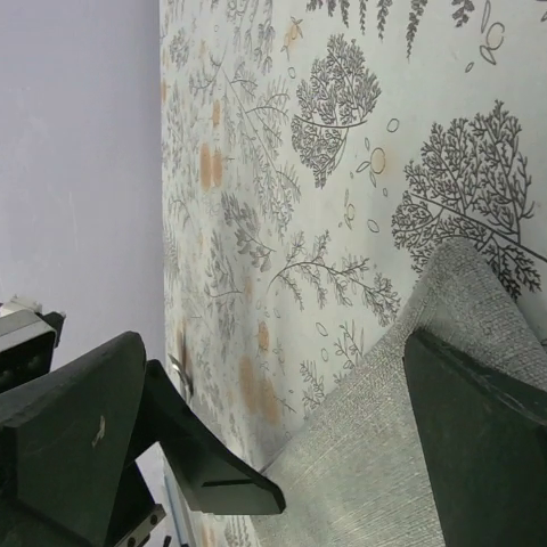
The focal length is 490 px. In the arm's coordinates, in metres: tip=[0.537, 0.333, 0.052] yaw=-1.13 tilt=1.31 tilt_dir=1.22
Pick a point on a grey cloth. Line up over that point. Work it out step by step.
Grey cloth: pixel (348, 470)
Going straight down, the gripper lands at: (398, 327)
Offset right in the picture ≈ -0.031 m
Offset up in the picture ≈ -0.065 m
Picture right, in the arm's axes = (cos(yaw), sin(yaw)) = (cos(-1.13), sin(-1.13)) = (0.427, -0.904)
Picture up, in the arm's axes = (-sin(yaw), cos(yaw)) = (0.904, 0.427)
Move = offset right × picture right + offset up × picture up = -0.031 × (0.427, -0.904) + (-0.065) × (0.904, 0.427) = (-0.072, 0.000) m
Goal = tip + move = (0.537, 0.333) + (-0.072, 0.000) = (0.465, 0.333) m
Distance to move = √((-0.072)² + 0.000²) = 0.072 m
Already lined up (within 0.02 m)? 0.072 ≥ 0.02, so no
